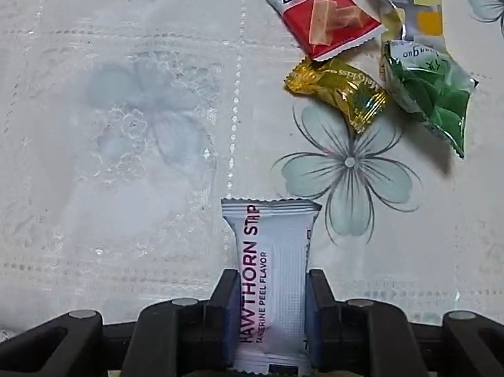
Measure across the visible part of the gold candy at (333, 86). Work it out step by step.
Real size ≈ 5.2 cm
Edge pixels: (298, 63), (376, 115)
Size in the image = √((376 - 298)² + (115 - 63)²) = 94 px
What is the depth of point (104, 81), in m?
0.239
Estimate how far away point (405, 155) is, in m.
0.251
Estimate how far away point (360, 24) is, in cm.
25.4
